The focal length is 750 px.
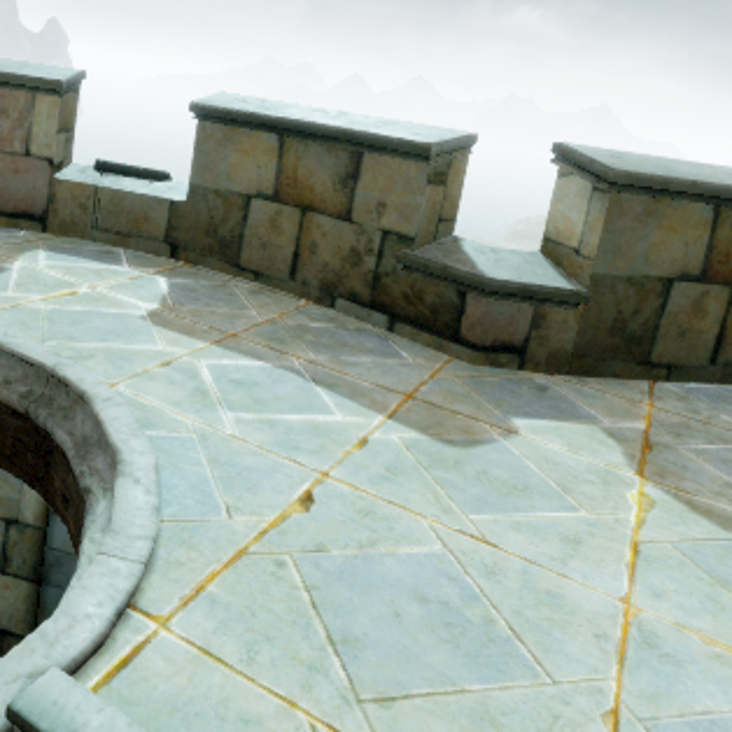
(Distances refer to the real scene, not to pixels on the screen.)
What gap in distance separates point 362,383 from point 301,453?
42.9 inches

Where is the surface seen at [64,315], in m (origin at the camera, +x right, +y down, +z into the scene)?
(-1.97, -0.32, 4.64)

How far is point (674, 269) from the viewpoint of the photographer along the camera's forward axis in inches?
222

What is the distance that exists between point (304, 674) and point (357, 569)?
581 mm

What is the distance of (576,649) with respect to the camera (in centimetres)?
286

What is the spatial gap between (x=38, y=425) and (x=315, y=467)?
1479mm

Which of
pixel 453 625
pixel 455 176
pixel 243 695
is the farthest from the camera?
pixel 455 176

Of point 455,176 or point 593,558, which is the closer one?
point 593,558

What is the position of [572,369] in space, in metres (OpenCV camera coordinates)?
(1.38, -0.04, 5.64)

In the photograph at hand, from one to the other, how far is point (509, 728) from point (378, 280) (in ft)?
12.1

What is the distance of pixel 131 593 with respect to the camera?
243 centimetres

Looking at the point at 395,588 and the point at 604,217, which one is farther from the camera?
the point at 604,217

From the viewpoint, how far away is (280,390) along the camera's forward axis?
4297 millimetres

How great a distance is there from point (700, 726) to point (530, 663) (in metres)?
0.48

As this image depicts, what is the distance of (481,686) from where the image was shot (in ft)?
8.44

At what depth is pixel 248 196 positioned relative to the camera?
20.1ft

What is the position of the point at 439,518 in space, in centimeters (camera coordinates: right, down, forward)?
(27, 60, 342)

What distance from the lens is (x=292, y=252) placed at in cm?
612

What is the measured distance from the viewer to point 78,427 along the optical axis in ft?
11.7

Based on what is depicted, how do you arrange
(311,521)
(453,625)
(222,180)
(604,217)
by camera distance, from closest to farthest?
1. (453,625)
2. (311,521)
3. (604,217)
4. (222,180)

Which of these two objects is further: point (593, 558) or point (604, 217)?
point (604, 217)

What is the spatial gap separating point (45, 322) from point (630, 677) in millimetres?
3475

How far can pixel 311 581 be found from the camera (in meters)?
2.81
